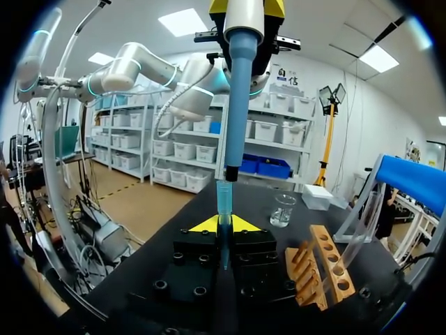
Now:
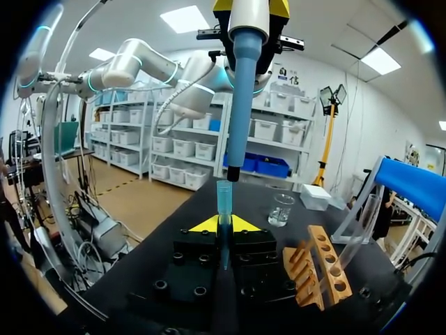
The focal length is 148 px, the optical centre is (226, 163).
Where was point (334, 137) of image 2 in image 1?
[335, 136]
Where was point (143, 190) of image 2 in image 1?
[144, 194]
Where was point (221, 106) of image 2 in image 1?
[220, 108]
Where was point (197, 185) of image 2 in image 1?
[198, 187]
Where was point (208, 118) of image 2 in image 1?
[208, 120]
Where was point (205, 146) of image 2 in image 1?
[206, 148]
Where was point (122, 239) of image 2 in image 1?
[125, 242]
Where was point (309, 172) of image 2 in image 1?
[310, 172]
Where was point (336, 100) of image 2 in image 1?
[335, 100]
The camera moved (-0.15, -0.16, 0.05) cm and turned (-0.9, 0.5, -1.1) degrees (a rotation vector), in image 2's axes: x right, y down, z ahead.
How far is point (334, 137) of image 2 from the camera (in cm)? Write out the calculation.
In image 1: (335, 136)
Lens distortion: too large to triangulate
Estimated depth ≈ 193.3 cm
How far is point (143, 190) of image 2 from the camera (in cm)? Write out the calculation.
In image 1: (144, 194)
Lens distortion: too large to triangulate
Estimated depth ≈ 191.5 cm
